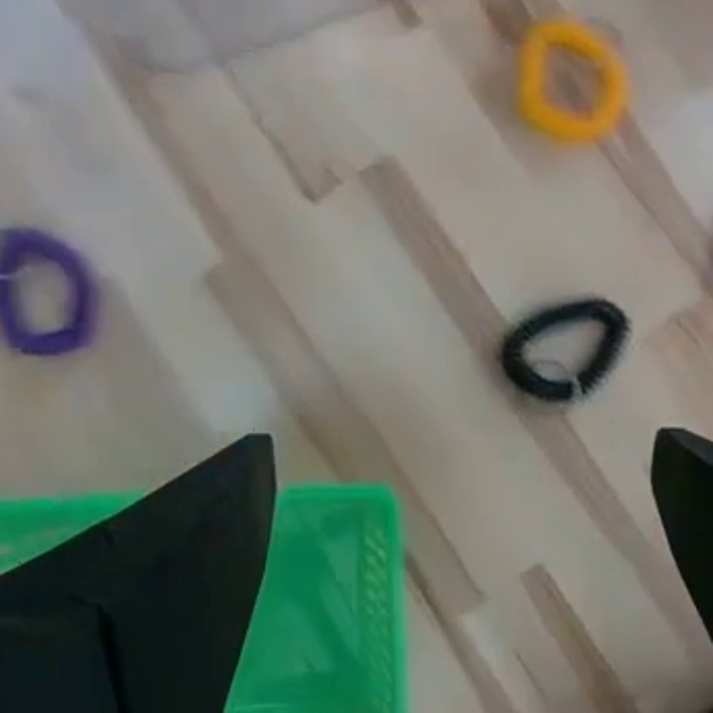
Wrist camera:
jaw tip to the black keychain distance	195 millimetres
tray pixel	(322, 606)
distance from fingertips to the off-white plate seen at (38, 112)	no off-white plate in this image
